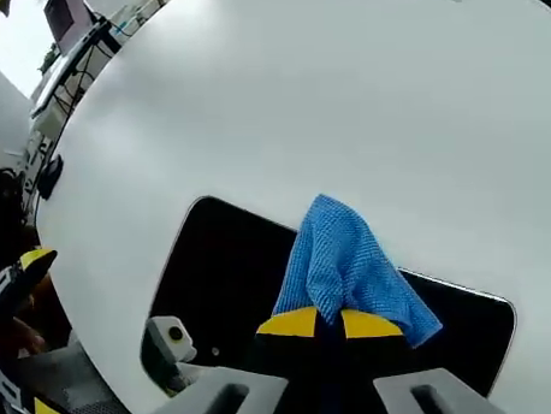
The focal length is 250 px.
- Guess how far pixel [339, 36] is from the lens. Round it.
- roughly 21 centimetres
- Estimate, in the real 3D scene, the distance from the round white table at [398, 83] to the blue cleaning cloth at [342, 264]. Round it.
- roughly 15 centimetres
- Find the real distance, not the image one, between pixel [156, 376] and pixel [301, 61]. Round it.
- roughly 30 centimetres
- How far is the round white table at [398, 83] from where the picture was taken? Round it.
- roughly 17 centimetres
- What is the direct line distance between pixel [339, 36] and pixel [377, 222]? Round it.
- roughly 20 centimetres
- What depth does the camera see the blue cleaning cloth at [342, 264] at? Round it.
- roughly 11 centimetres
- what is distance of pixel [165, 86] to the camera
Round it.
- roughly 29 centimetres
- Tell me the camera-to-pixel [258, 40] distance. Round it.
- roughly 25 centimetres
